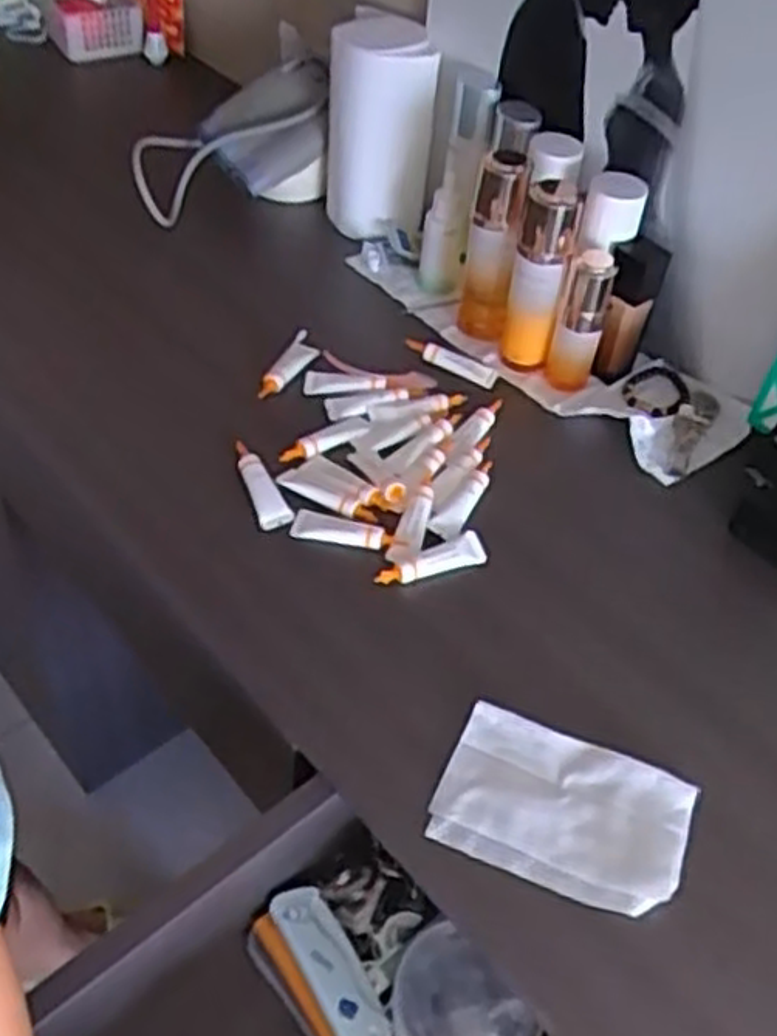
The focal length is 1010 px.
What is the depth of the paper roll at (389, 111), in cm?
95.3
